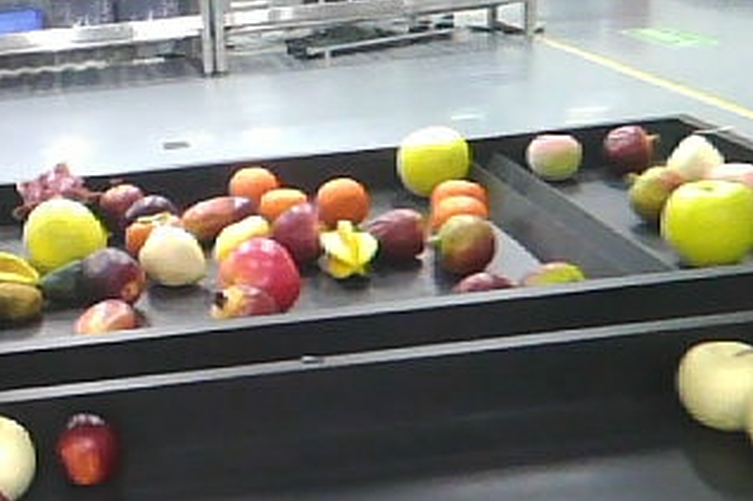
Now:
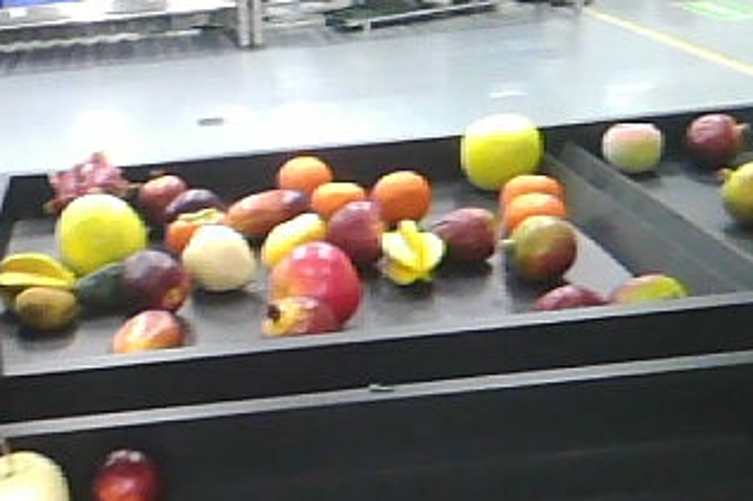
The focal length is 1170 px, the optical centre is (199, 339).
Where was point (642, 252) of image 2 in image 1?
[555, 248]
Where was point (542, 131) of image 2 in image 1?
[471, 143]
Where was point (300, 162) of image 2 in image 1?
[249, 172]
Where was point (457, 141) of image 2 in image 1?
[394, 152]
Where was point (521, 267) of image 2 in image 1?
[446, 261]
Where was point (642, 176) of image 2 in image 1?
[562, 183]
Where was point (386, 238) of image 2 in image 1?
[324, 236]
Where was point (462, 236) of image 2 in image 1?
[393, 234]
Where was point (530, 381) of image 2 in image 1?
[443, 351]
